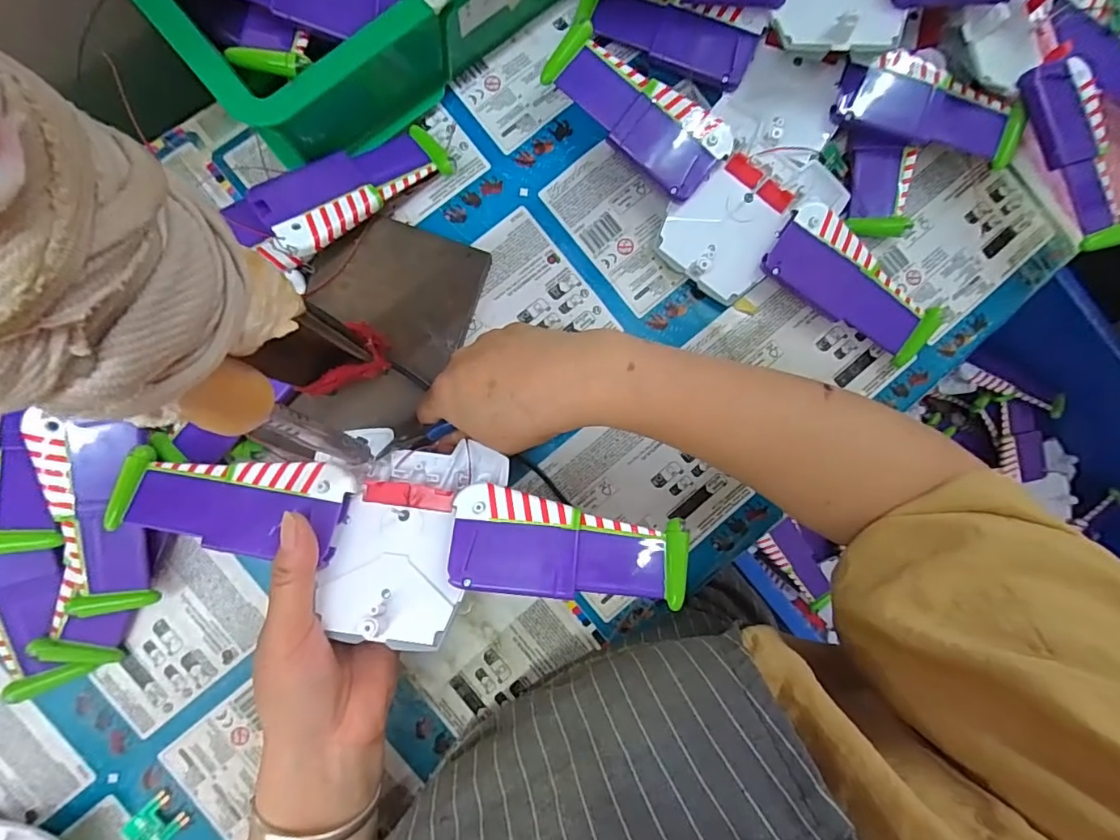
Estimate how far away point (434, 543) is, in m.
0.261
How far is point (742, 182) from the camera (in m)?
0.325
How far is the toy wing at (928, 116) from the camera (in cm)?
34.3
